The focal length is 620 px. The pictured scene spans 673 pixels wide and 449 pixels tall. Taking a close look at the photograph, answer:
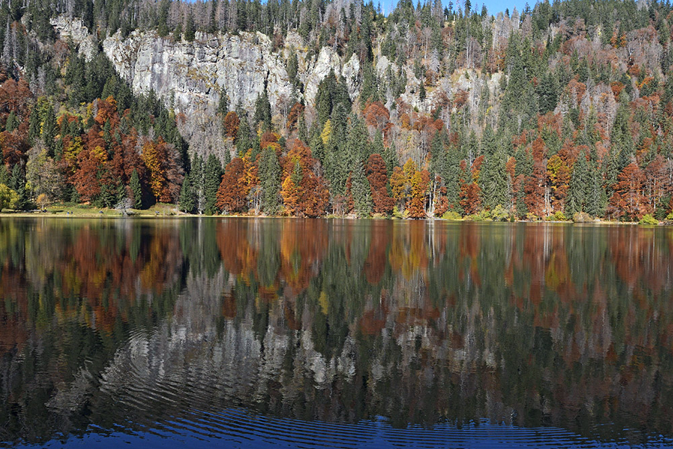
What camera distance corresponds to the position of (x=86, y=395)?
14819 mm

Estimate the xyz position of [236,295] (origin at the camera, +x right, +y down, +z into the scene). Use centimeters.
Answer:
(-450, 319, 2806)

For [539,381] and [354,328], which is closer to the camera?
[539,381]

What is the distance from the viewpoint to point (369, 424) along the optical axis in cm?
1356

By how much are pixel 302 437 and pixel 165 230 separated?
6540 centimetres

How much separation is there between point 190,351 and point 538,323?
12.5 meters

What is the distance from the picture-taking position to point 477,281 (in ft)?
107

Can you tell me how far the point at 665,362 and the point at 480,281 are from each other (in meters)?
14.6

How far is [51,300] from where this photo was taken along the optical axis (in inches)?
1016

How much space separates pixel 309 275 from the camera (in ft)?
113

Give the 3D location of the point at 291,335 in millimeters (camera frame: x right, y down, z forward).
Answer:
(-1516, 3727, 20908)

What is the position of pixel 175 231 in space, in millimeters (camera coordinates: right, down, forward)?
(-19074, 807, 73682)

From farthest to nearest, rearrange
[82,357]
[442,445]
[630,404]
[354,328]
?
[354,328]
[82,357]
[630,404]
[442,445]

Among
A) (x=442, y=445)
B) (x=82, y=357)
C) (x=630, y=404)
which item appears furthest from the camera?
(x=82, y=357)

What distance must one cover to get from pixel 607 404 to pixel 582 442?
2.43 metres

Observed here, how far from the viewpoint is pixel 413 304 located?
26.2m

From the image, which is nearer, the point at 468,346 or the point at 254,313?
the point at 468,346

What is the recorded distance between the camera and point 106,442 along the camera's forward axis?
41.1 ft

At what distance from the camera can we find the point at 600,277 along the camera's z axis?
117 ft

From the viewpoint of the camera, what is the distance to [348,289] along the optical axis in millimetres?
29735

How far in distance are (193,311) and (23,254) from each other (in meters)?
23.8

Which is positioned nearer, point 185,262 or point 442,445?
point 442,445

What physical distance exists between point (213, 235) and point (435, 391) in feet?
177
